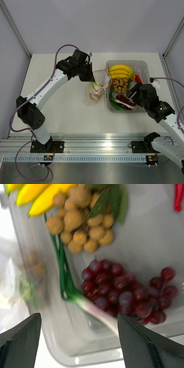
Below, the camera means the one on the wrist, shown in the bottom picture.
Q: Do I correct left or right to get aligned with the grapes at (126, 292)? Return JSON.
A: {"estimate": "right"}
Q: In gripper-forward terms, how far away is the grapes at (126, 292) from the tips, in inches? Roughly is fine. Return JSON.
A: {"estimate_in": 3}
